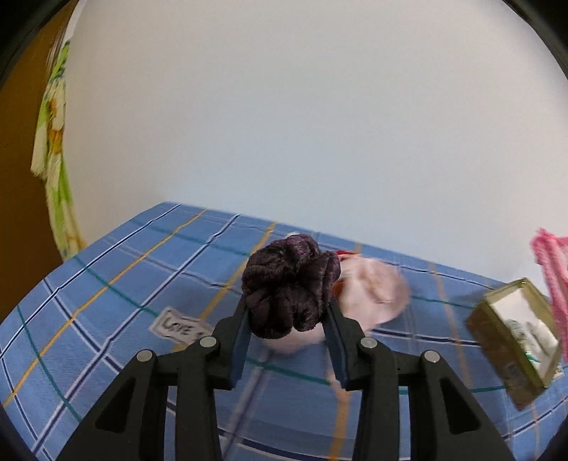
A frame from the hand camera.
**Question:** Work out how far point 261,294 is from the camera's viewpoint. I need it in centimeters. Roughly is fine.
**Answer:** About 10 cm from the camera.

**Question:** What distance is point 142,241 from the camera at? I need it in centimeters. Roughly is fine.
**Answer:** Looks like 32 cm.

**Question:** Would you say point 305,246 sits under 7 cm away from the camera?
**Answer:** No.

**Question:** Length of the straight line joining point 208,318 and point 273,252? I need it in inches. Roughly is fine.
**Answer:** I get 6 in.

